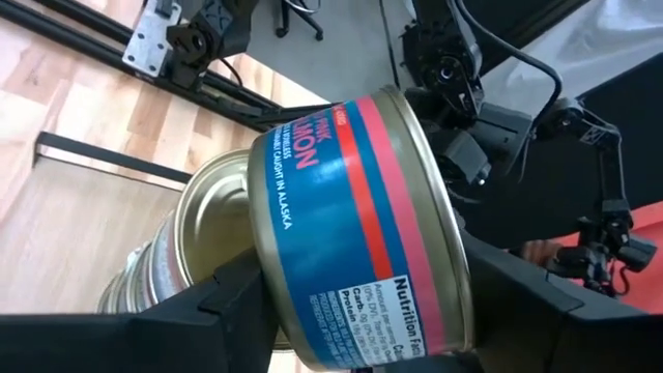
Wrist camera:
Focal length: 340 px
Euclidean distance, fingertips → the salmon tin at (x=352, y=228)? Around 37mm, I'd say.
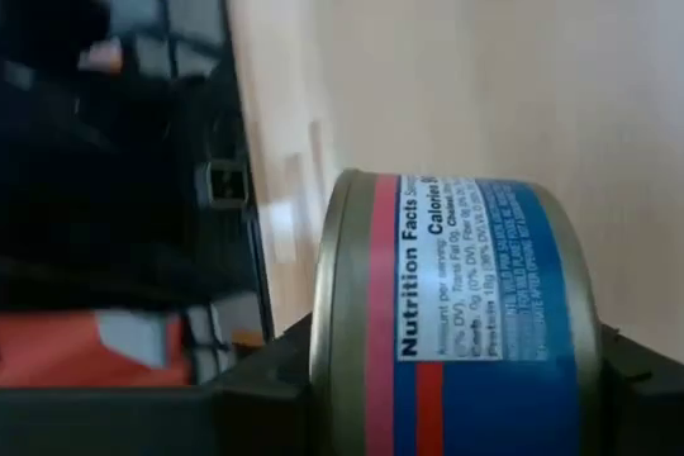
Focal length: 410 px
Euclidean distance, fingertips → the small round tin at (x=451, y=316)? Around 45mm, I'd say.
